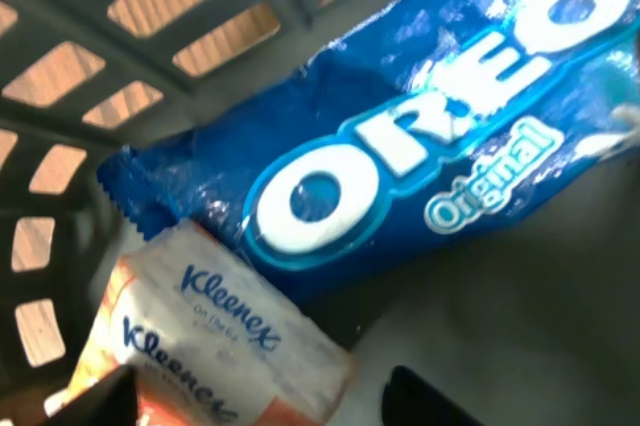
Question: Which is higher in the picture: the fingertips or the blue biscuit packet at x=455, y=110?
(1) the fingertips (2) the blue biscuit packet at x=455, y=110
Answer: (2)

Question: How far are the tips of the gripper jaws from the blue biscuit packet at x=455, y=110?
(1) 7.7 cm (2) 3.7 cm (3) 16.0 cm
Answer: (1)

